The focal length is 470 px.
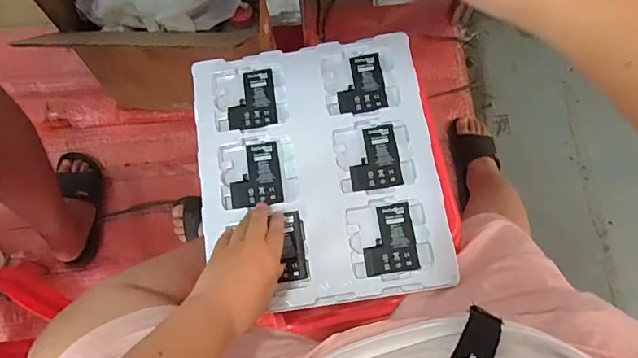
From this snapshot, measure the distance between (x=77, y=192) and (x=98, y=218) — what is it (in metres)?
0.072

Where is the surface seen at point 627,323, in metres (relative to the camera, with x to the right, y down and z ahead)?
(0.288, 0.135, 0.435)

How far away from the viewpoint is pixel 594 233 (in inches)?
40.50

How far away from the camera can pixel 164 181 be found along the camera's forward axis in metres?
1.089

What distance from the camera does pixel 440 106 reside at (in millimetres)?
1109

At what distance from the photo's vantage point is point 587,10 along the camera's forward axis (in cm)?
24.7

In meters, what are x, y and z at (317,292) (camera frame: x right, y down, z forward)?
(-0.001, 0.125, 0.516)

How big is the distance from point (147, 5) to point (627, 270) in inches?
43.02

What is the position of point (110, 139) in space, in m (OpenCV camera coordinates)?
(-0.484, -0.091, 1.082)

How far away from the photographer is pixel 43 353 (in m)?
0.488

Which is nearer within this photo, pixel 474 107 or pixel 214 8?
pixel 214 8

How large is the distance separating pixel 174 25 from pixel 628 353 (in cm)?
79.4

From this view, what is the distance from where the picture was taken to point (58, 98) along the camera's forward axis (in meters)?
1.076

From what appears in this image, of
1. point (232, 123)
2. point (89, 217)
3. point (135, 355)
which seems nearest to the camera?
point (135, 355)

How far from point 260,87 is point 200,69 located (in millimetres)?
81

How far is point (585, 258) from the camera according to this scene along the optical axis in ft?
3.401

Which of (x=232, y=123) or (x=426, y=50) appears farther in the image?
(x=426, y=50)

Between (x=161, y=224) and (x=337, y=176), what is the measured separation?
25.30 inches

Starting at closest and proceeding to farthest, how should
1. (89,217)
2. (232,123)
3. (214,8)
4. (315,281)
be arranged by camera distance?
(315,281), (232,123), (214,8), (89,217)

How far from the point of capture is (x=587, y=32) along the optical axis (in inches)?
9.85

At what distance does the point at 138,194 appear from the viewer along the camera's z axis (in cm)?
107.8

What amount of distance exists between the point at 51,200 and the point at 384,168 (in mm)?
664

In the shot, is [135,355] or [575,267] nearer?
[135,355]
